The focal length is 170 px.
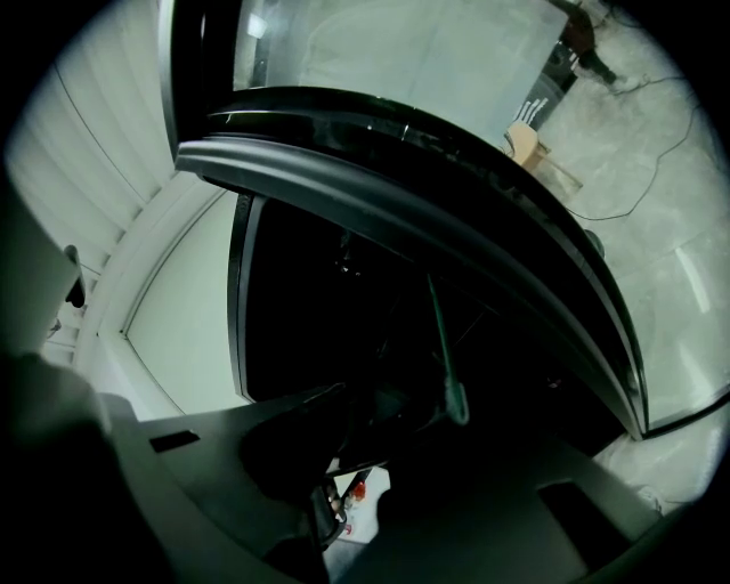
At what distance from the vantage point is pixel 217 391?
775 millimetres

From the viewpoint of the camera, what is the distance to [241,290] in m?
0.144

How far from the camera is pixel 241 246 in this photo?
12.2 cm

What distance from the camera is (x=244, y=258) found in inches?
4.98

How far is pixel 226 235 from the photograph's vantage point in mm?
1035

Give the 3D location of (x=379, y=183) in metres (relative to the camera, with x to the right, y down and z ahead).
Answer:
(0.007, -0.052, 0.070)

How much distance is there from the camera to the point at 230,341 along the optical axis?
7.16 inches

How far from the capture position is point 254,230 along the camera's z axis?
114mm

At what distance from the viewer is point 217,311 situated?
89.4 centimetres

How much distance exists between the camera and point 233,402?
778mm
